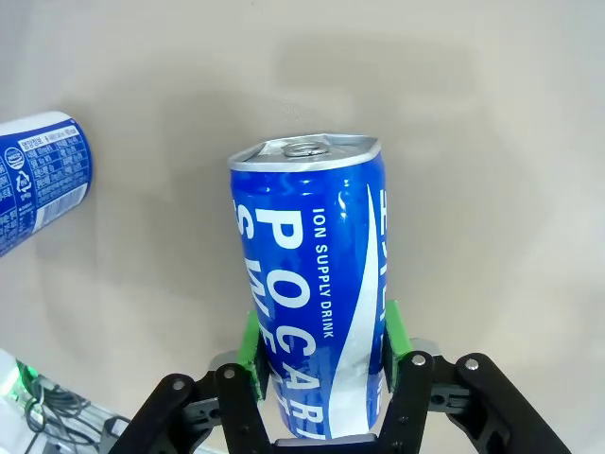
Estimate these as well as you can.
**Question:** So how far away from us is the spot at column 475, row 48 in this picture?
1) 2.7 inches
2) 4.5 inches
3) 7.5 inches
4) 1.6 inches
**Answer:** 2

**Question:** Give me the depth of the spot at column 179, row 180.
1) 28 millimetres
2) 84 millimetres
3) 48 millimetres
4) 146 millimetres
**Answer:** 4

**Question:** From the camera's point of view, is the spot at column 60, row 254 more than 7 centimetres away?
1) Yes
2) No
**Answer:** 1

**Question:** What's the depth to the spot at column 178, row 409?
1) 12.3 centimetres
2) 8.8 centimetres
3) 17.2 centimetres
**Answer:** 2

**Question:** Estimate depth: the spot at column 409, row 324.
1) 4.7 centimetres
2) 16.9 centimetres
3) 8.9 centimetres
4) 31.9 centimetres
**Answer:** 2

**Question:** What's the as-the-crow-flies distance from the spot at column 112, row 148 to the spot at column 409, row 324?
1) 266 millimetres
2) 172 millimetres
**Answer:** 2

